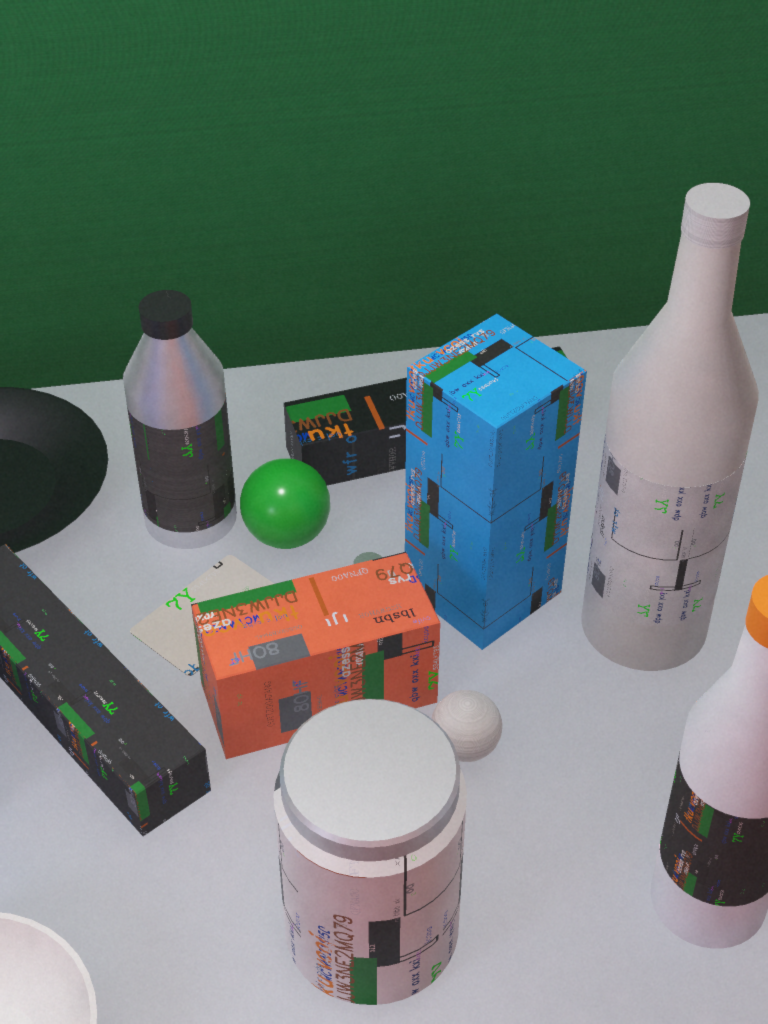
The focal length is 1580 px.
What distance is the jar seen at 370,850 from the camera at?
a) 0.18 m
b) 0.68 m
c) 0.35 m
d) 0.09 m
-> b)
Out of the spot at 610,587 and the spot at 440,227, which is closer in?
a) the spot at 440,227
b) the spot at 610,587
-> b)
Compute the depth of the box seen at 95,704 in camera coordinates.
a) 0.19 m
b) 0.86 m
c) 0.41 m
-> b)
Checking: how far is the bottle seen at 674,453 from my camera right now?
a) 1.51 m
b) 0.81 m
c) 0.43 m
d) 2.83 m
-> b)
